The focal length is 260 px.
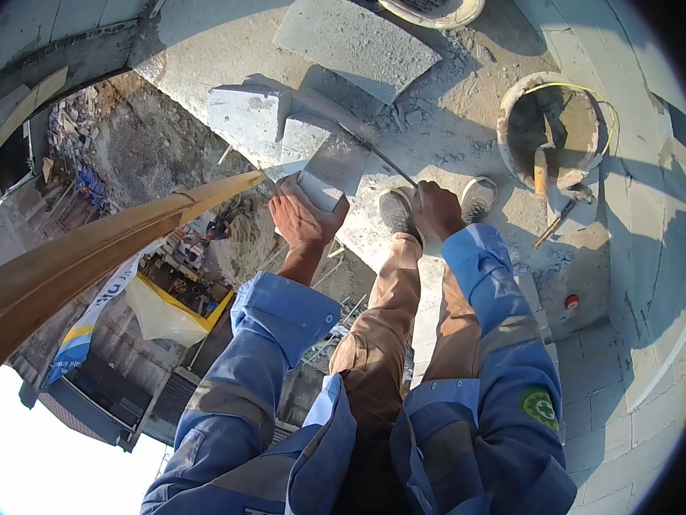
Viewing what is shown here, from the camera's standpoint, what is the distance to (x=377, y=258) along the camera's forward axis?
105.7 centimetres

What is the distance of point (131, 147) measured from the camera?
4.143m

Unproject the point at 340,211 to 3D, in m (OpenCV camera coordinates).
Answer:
(-0.003, -0.076, 0.435)

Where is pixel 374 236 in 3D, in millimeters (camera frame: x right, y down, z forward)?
(121, -79, 987)

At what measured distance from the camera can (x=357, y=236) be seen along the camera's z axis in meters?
1.004

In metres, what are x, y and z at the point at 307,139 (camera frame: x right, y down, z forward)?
(-0.075, -0.266, 0.551)

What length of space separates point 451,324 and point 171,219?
606mm

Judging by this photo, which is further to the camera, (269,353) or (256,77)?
(256,77)

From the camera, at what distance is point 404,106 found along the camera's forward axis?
2.049 feet

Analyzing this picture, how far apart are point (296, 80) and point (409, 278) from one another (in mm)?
670

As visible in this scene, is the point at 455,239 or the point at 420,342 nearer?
the point at 455,239

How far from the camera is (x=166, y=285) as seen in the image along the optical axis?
7.081 metres

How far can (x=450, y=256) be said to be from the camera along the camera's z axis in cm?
46.7

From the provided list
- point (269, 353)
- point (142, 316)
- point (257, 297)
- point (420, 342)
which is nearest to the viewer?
point (269, 353)

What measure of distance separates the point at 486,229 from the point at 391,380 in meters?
0.375

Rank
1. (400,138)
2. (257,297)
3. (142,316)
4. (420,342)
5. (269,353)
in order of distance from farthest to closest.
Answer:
(142,316) → (420,342) → (400,138) → (257,297) → (269,353)

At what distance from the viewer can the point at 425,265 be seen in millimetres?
1016

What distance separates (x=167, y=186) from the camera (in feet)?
16.389

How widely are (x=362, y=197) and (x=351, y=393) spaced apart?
2.018 feet

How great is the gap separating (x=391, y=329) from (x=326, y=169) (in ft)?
1.379

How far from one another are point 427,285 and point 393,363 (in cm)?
57.3

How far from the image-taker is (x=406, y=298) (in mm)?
727
